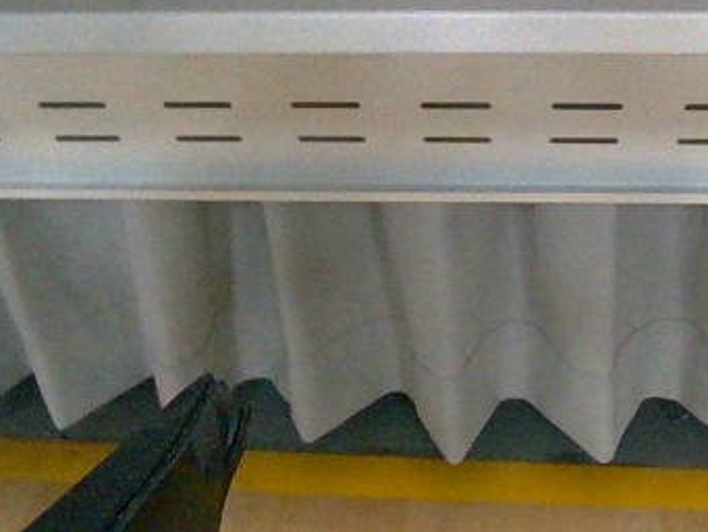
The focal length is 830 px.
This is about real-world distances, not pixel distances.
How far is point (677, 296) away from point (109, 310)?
1.843ft

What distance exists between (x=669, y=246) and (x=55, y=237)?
608 mm

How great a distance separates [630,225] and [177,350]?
0.444 m

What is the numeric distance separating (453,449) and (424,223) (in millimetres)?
206

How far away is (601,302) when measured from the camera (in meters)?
0.772

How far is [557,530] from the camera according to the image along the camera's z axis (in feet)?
2.455

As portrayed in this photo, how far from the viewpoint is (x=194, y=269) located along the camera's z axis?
0.802m

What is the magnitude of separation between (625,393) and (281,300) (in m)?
0.336

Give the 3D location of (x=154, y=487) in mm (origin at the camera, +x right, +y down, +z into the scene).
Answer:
(-19, 21, 86)

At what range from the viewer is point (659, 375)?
0.739 m

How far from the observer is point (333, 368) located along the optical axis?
2.580 ft

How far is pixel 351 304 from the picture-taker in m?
0.831

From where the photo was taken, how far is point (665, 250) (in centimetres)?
77.3

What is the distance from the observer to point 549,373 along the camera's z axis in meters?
0.759

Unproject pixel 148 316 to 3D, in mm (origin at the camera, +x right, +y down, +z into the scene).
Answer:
(-194, 47, 827)

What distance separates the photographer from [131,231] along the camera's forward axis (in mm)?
772

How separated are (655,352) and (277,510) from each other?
37.5cm

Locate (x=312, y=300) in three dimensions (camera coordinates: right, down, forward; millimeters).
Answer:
(-38, 32, 811)
